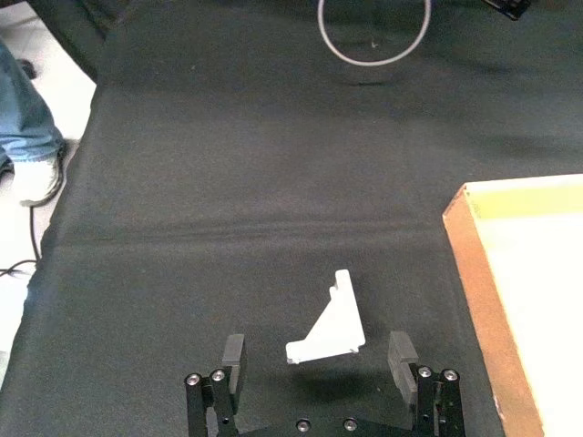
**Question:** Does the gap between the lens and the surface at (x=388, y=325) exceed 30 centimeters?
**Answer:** no

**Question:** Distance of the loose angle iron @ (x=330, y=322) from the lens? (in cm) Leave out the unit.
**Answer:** 18.2

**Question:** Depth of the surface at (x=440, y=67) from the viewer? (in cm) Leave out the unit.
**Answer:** 31.4

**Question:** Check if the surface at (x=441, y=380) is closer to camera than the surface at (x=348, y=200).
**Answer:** yes

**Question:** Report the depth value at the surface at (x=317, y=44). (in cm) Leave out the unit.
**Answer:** 32.7

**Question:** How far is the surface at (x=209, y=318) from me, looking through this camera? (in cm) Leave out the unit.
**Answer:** 21.8

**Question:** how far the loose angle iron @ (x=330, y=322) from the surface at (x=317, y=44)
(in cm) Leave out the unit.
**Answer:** 25.8

